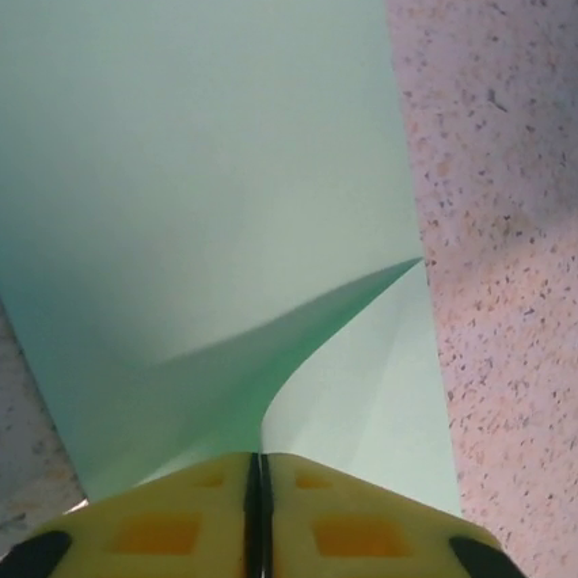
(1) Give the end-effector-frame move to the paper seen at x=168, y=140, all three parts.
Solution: Head 1.7 centimeters to the left, 5.2 centimeters up and 2.9 centimeters forward.
